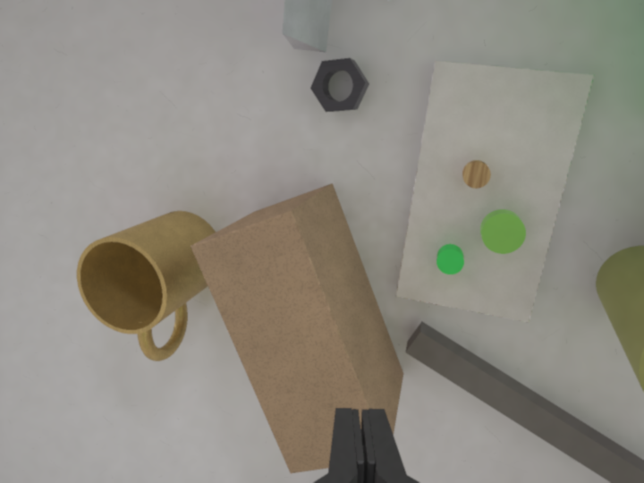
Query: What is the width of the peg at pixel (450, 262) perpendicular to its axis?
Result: 18 millimetres
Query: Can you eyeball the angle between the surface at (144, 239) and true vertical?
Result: 0 deg
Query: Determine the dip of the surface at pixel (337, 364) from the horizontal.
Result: 0 deg
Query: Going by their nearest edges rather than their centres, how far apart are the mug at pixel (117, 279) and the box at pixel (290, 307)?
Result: 38 millimetres
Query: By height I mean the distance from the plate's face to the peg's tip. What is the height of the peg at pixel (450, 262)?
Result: 13 millimetres
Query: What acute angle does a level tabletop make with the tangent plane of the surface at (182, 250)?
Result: 90 deg
